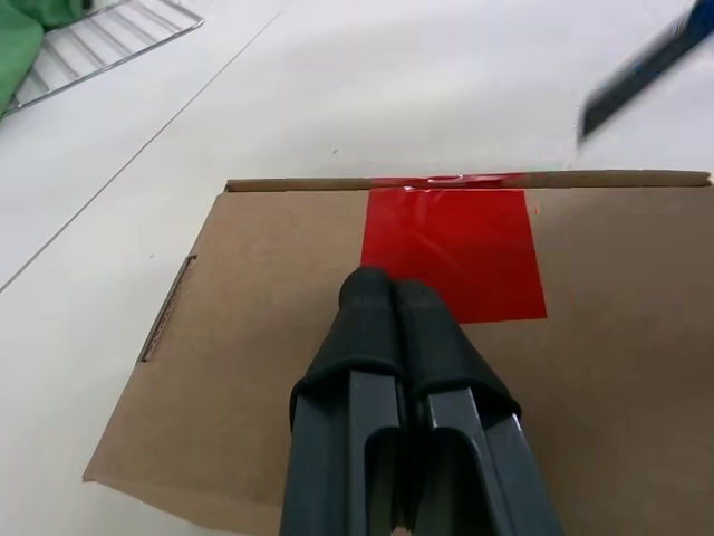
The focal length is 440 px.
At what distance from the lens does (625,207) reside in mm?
115

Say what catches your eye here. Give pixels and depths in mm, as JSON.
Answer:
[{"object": "red tape", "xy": [457, 251], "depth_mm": 116}]

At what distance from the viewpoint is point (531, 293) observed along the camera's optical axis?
0.341 ft

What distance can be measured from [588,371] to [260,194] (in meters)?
0.103

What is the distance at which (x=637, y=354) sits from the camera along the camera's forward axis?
0.090 meters

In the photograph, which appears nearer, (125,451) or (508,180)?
(125,451)

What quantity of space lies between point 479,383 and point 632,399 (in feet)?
0.140

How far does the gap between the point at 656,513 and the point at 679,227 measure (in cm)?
7.1

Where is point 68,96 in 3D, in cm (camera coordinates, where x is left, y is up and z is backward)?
(26.5, 15.9, -39.9)

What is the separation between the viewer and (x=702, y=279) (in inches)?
3.90

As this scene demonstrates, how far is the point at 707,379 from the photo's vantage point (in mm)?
85

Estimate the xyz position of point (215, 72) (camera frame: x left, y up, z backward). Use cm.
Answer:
(12.0, 16.8, -37.2)

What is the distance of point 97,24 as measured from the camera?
1.416 feet

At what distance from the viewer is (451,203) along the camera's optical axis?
4.96 inches

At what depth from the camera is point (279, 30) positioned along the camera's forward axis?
1.313 ft

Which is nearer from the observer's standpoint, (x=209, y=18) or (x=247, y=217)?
(x=247, y=217)

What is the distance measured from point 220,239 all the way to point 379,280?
0.056 m
